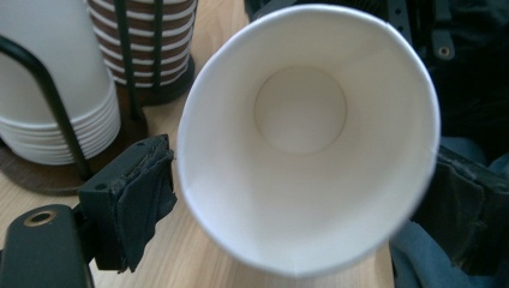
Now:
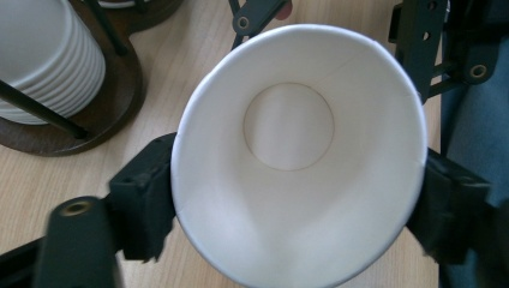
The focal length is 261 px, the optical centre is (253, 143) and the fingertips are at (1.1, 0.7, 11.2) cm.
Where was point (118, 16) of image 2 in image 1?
[140, 93]
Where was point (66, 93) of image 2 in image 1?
[90, 139]
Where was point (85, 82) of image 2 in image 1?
[105, 134]
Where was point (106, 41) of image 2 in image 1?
[126, 109]
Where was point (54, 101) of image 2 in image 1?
[84, 142]
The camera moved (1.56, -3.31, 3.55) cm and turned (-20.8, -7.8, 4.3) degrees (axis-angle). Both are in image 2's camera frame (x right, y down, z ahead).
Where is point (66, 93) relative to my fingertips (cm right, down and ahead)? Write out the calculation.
Same point in image 1: (90, 139)
Lens distortion: small
Corrected for the turn = (90, 139) rotated by (20.8, 7.8, -4.3) degrees = (124, 55)
Shift in x = 124 - 66 = 58 px
Pixels from centre = 124 - 253 = -129 px
Depth = (focal length × move right - pixels from centre × move ahead) / shift = (261 × 1.56 - (-129) × 3.55) / 58 = (407.16 - (-457.95)) / 58 = 865.11 / 58 = 14.9 cm
Right of the camera = (x - centre x) × depth / focal length = (66 - 253) × 14.9 / 261 = -10.7 cm
Down from the camera = (y - centre y) × depth / focal length = (93 - 143) × 14.9 / 261 = -2.9 cm
Offset = (right, down, depth) - fingertips = (-10.7, -2.9, 14.9) - (1.1, 0.7, 11.2) = (-11.8, -3.6, 3.7) cm
Between the fingers? no
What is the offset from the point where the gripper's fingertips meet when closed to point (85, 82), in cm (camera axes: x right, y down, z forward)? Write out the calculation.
Same point in image 1: (105, 134)
Lens distortion: small
Corrected for the turn = (105, 134) rotated by (20.8, 7.8, -4.3) degrees = (137, 48)
Shift in x = 137 - 85 = 52 px
Pixels from centre = 137 - 253 = -116 px
Depth = (focal length × move right - pixels from centre × move ahead) / shift = (261 × 1.56 - (-116) × 3.55) / 52 = (407.16 - (-411.8)) / 52 = 818.96 / 52 = 15.7 cm
Right of the camera = (x - centre x) × depth / focal length = (85 - 253) × 15.7 / 261 = -10.1 cm
Down from the camera = (y - centre y) × depth / focal length = (82 - 143) × 15.7 / 261 = -3.7 cm
Offset = (right, down, depth) - fingertips = (-10.1, -3.7, 15.7) - (1.1, 0.7, 11.2) = (-11.2, -4.4, 4.5) cm
Between the fingers? no
